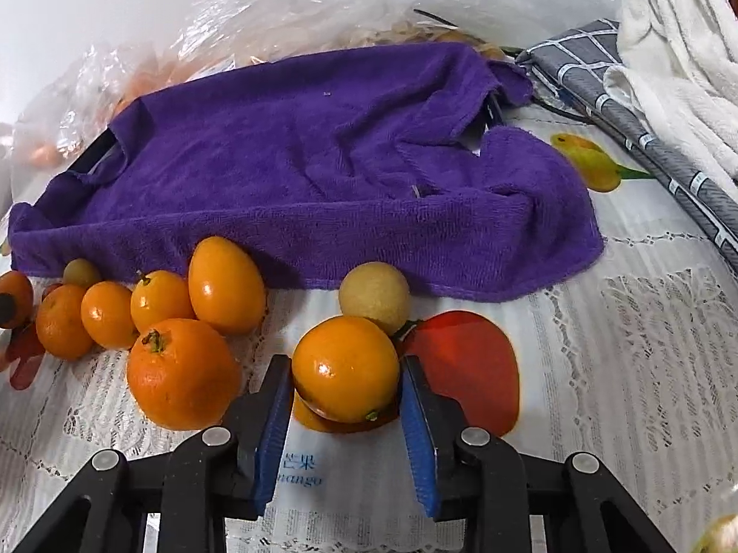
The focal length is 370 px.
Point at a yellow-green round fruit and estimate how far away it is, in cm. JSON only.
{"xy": [375, 297], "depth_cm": 12.8}
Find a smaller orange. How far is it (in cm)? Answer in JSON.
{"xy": [346, 369], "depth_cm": 10.3}
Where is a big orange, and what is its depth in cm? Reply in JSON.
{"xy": [184, 372], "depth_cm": 10.9}
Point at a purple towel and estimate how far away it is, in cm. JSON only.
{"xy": [314, 174], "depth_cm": 20.2}
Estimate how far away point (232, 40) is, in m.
0.31
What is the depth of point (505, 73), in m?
0.24
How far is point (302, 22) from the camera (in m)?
0.29
